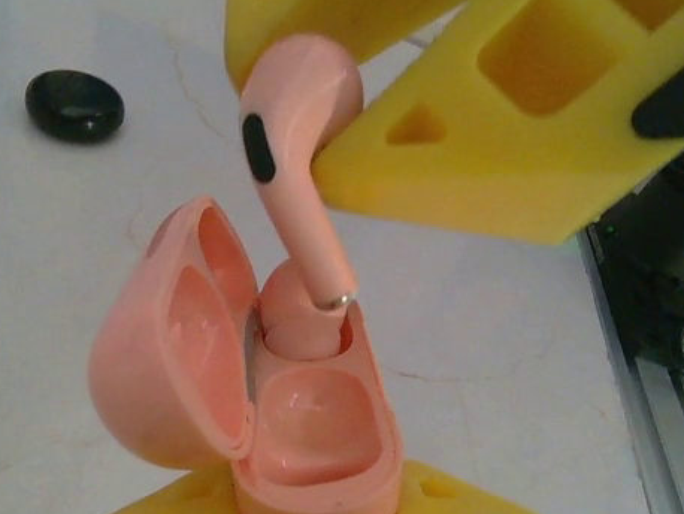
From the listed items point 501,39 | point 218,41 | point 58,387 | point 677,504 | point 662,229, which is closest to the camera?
point 501,39

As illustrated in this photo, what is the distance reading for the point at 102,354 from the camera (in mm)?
62

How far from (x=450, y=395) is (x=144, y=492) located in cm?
14.2

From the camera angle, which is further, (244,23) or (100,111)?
(100,111)

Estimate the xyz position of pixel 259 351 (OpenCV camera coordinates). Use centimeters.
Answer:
(-1.3, 1.5, 8.9)

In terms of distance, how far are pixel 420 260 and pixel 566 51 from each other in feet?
0.903

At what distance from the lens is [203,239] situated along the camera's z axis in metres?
0.095

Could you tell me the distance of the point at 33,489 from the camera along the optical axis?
17.4cm

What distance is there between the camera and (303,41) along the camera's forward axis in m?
0.069

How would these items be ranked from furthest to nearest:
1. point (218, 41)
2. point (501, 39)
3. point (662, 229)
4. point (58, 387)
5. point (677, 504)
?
1. point (218, 41)
2. point (662, 229)
3. point (677, 504)
4. point (58, 387)
5. point (501, 39)

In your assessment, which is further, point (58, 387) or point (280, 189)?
point (58, 387)

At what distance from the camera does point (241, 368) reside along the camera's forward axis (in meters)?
0.079

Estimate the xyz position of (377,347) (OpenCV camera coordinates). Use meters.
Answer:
(0.016, 0.042, 0.274)

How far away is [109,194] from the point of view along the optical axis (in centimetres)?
28.2

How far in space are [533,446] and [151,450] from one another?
9.43 inches

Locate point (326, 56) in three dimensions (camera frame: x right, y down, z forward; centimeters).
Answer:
(-0.2, -2.3, 6.9)

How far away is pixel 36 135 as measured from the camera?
294 millimetres

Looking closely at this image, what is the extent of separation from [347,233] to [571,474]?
0.534ft

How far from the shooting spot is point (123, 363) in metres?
0.059

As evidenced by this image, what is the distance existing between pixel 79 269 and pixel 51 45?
193 millimetres

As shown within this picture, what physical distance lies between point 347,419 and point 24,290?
0.634 ft

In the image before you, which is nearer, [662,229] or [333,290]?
[333,290]

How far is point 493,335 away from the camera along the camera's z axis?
312 mm
